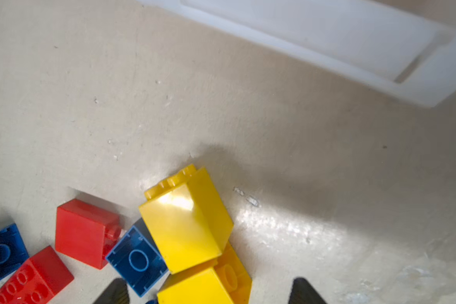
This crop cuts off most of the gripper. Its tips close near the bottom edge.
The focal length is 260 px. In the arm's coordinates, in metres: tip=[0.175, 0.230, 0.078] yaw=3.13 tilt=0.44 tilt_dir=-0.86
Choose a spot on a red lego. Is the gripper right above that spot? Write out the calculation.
Red lego: pixel (88, 227)
Spot straight below the gripper: (232, 236)
Offset right in the picture ≈ -0.096 m
Offset up in the picture ≈ -0.009 m (as if seen from straight overhead; perspective puts the point's pixel above the landing spot)
Picture right, in the arm's axes = (cos(yaw), sin(yaw)) = (cos(3.13), sin(3.13)) = (-1.000, 0.012)
Picture up, in the arm's axes = (-sin(yaw), cos(yaw)) = (-0.012, -1.000)
Move = offset right · picture right + offset up · picture up = -0.096 · (-1.000, 0.012) + (-0.009) · (-0.012, -1.000) = (0.096, 0.008) m
Target = tip + move = (0.175, 0.230) + (0.096, 0.008) = (0.271, 0.238) m
Length of the move = √(0.096² + 0.008²) = 0.096 m
Lined up (within 0.02 m)? 0.096 ≥ 0.02, so no
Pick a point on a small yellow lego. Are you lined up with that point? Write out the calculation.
Small yellow lego: pixel (204, 295)
Spot straight below the gripper: (232, 236)
Offset right in the picture ≈ -0.012 m
Offset up in the picture ≈ -0.026 m
Picture right, in the arm's axes = (cos(yaw), sin(yaw)) = (cos(3.13), sin(3.13)) = (-1.000, 0.012)
Picture up, in the arm's axes = (-sin(yaw), cos(yaw)) = (-0.012, -1.000)
Move = offset right · picture right + offset up · picture up = -0.012 · (-1.000, 0.012) + (-0.026) · (-0.012, -1.000) = (0.012, 0.026) m
Target = tip + move = (0.175, 0.230) + (0.012, 0.026) = (0.187, 0.256) m
Length of the move = √(0.012² + 0.026²) = 0.029 m
Lined up (within 0.02 m)? 0.029 ≥ 0.02, so no
